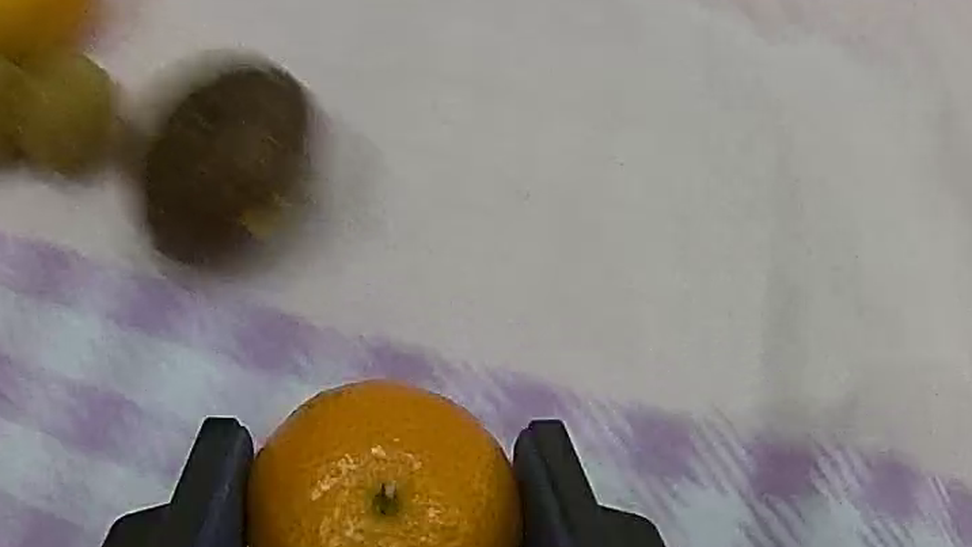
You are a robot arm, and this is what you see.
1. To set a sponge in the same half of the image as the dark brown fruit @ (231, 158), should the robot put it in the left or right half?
Left
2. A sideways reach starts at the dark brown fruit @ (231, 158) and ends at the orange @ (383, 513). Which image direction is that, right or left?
Right
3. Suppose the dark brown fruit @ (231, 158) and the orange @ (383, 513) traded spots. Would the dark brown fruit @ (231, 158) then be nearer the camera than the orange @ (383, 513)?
Yes
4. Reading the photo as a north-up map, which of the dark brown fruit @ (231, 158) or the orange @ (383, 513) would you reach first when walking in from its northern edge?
The dark brown fruit
